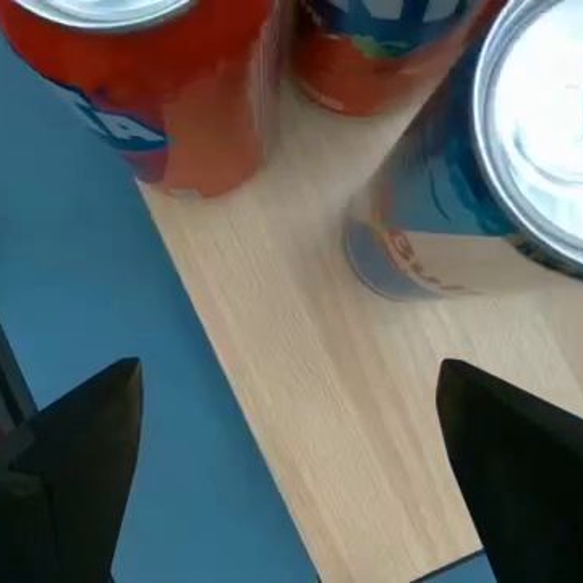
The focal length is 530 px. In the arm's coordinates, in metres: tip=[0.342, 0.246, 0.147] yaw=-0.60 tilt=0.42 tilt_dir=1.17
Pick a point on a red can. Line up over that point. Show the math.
Red can: pixel (376, 46)
Where the gripper would land: (296, 353)
Error right in the picture ≈ 0.023 m
Error up in the picture ≈ 0.092 m
Picture right, in the arm's axes = (cos(yaw), sin(yaw)) = (cos(-0.60), sin(-0.60)) = (0.825, -0.565)
Picture up, in the arm's axes = (-sin(yaw), cos(yaw)) = (0.565, 0.825)
Move = error right × picture right + error up × picture up = 0.023 × (0.825, -0.565) + 0.092 × (0.565, 0.825) = (0.071, 0.063) m
Target = tip + move = (0.342, 0.246) + (0.071, 0.063) = (0.413, 0.309) m
Length of the move = √(0.071² + 0.063²) = 0.095 m
Lined up before the move (within 0.02 m)? 0.095 ≥ 0.02, so no
